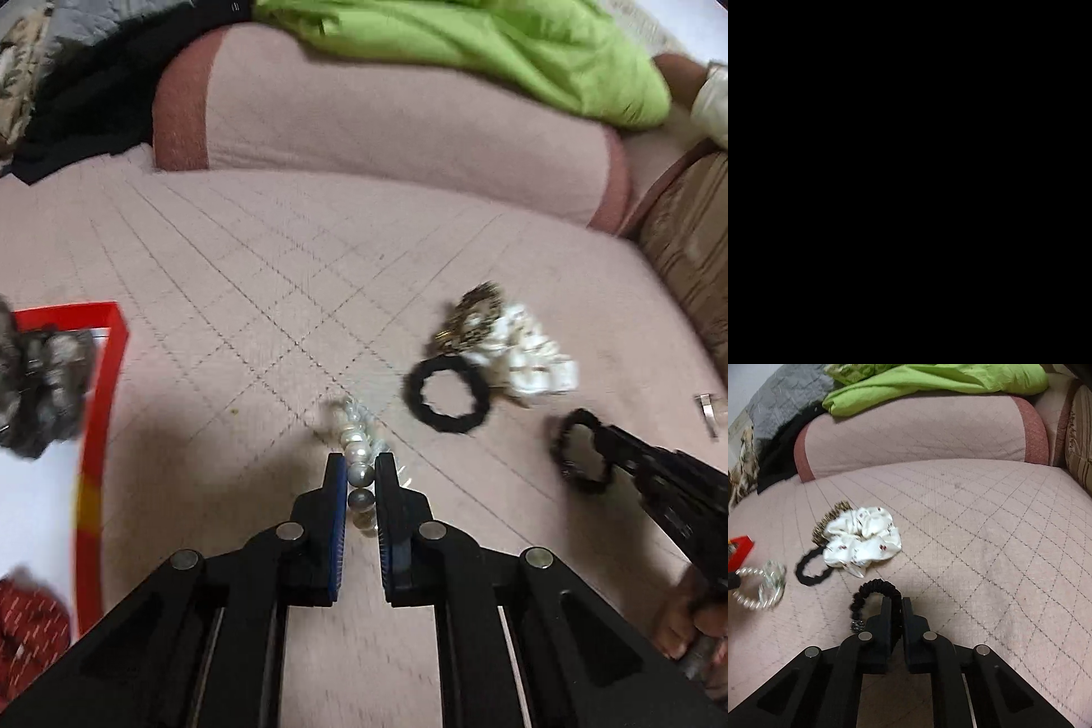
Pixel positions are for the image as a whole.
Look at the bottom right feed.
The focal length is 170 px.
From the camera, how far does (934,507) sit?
0.736ft

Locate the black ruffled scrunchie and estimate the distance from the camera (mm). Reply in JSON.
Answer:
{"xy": [874, 588], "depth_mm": 137}

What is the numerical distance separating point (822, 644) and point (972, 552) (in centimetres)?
16.7

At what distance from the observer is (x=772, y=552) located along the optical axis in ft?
0.72

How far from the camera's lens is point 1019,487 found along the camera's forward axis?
0.24 meters

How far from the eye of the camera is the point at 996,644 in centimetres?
10.2

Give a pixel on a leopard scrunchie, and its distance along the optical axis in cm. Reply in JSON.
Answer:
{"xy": [828, 518], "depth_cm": 17.5}

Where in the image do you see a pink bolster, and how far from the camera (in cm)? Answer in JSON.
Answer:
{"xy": [919, 437], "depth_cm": 36.4}

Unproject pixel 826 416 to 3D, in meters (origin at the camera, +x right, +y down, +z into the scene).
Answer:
(-0.248, -0.418, 0.380)

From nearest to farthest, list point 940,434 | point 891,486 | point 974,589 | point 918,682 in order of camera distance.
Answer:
point 918,682
point 974,589
point 891,486
point 940,434

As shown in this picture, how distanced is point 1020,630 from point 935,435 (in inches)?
16.48

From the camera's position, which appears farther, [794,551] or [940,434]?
[940,434]

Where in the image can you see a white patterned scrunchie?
(862, 540)

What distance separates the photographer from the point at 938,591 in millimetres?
143

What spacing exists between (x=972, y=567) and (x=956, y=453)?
34.1cm

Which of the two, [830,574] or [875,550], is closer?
[875,550]

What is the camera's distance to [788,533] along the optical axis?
0.815 feet

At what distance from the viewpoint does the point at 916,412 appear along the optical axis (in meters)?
0.33

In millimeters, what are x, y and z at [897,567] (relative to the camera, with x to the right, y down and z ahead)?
(-12, 21, 168)

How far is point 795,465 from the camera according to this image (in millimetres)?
503

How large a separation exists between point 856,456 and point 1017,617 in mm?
488
